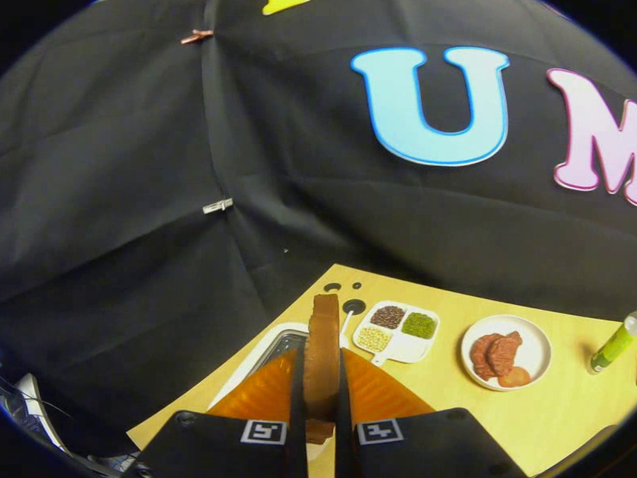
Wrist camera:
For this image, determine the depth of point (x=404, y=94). 0.445 m.
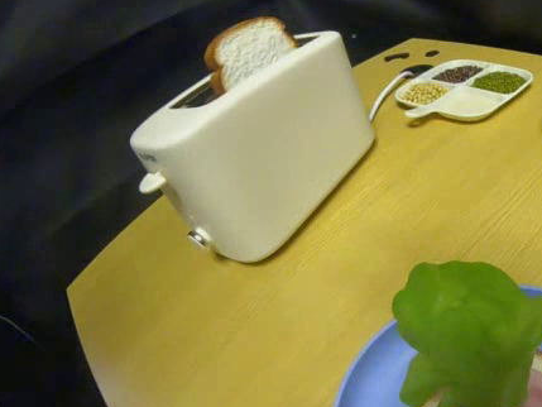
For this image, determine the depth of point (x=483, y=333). 0.136 m.
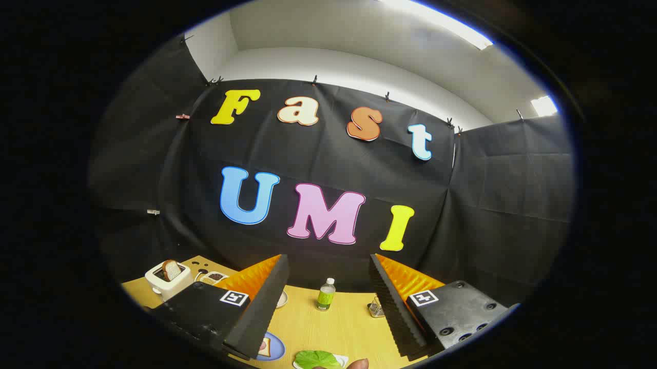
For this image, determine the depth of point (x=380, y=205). 0.839 m.
